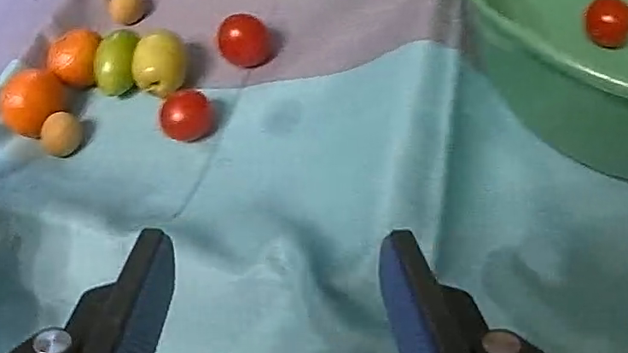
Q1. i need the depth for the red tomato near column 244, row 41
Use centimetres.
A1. 29.2 centimetres from the camera.

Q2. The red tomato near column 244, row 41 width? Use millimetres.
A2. 30 millimetres or so.

